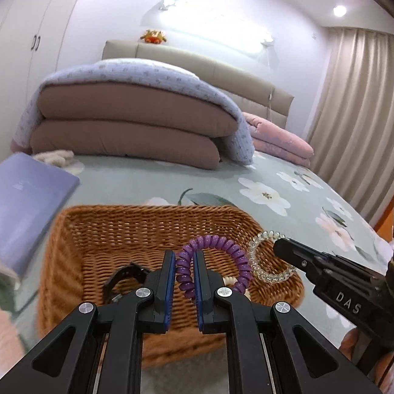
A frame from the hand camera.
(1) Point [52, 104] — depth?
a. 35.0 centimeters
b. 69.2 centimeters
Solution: a
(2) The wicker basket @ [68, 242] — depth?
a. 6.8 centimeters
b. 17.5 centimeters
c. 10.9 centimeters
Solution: b
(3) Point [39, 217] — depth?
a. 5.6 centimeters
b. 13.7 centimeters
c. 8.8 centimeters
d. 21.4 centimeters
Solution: d
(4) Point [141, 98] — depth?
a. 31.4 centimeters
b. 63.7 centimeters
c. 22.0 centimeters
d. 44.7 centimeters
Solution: d
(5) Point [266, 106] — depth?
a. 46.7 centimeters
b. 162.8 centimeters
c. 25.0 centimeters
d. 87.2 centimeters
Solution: b
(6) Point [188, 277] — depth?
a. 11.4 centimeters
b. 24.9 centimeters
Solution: a
